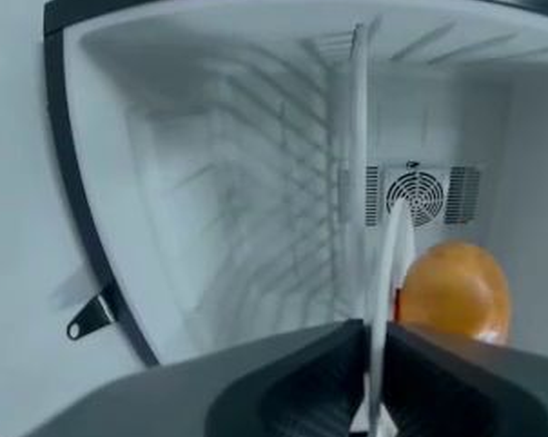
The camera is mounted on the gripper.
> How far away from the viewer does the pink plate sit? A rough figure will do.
No pink plate in view, so I can't say.
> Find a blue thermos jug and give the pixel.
No blue thermos jug in view, so I can't say.
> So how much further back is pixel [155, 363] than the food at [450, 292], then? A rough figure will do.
135 millimeters more distance.
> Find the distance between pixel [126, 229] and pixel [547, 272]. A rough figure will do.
I get 408 millimeters.
